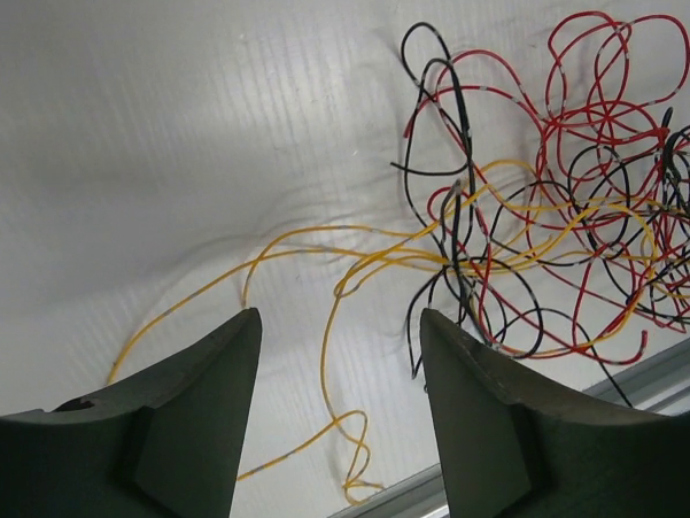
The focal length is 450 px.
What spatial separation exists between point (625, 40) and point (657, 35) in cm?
2.1

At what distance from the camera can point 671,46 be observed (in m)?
0.230

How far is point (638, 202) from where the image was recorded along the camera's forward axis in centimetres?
24.9

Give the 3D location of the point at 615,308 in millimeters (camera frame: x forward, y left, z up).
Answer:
(287, -174, -32)

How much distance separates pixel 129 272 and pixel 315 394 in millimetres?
109

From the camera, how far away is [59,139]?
0.499 ft

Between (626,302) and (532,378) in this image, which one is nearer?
(532,378)

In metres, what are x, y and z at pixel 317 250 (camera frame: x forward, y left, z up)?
(0.200, 0.014, 0.003)

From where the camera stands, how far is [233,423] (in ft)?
0.366

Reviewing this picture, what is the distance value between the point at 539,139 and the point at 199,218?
0.166m

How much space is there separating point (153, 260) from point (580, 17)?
0.219 metres

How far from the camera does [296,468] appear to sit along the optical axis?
9.53 inches

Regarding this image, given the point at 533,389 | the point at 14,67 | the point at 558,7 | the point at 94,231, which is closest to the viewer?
the point at 533,389

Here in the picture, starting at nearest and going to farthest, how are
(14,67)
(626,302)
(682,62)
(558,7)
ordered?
(14,67), (558,7), (682,62), (626,302)

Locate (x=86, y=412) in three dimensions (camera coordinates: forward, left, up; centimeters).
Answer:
(6.5, 3.9, -2.3)

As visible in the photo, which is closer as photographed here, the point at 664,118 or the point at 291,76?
the point at 291,76

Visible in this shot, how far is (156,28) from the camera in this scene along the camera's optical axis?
15.2 centimetres

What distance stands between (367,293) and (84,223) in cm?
12.4

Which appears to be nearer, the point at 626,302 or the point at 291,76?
the point at 291,76

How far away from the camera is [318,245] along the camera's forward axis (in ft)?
0.654

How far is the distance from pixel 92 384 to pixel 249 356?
99mm

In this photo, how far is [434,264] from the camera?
225 mm

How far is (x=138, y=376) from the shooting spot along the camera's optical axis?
8.8 cm
